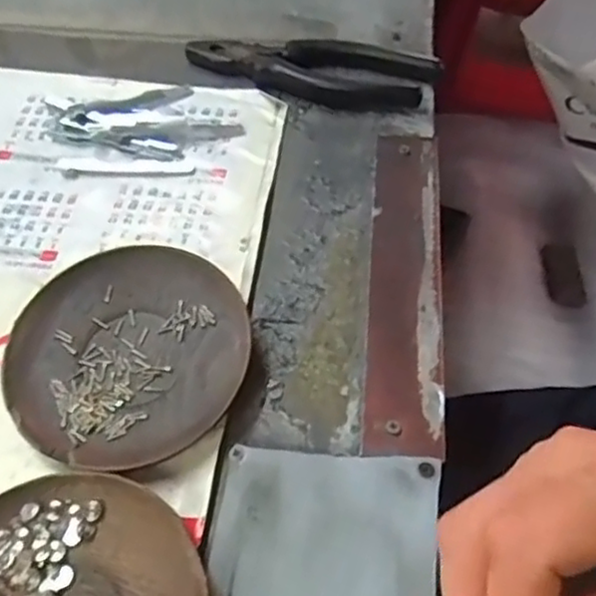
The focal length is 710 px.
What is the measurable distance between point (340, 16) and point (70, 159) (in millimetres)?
225

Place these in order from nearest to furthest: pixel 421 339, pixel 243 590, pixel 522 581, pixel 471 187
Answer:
pixel 522 581, pixel 243 590, pixel 421 339, pixel 471 187

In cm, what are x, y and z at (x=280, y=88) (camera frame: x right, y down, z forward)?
(-1.1, -13.8, 45.6)

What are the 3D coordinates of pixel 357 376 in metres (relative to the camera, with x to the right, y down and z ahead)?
(0.029, 0.038, 0.348)

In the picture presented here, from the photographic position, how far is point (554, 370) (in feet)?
3.20

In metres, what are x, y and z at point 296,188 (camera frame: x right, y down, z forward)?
(-0.001, -0.065, 0.415)

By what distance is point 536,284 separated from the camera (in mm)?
1043

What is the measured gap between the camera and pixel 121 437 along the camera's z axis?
32.3cm

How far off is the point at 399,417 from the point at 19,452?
0.581 ft

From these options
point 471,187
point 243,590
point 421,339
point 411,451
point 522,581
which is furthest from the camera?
point 471,187

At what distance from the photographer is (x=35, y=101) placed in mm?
460

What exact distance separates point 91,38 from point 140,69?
0.05 m

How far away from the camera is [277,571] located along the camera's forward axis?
29.2 cm

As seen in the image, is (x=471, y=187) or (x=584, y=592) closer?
(x=584, y=592)

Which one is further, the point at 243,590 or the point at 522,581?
the point at 243,590

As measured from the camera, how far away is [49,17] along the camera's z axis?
0.51 m

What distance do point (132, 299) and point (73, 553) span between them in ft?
0.41

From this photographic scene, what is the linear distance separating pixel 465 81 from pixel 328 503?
1025mm

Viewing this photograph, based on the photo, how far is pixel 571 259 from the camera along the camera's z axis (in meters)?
1.10

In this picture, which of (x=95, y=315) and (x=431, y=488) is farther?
(x=95, y=315)

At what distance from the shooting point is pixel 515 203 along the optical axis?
111.9 centimetres

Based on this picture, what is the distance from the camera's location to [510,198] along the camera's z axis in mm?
1118

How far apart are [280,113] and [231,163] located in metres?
0.05
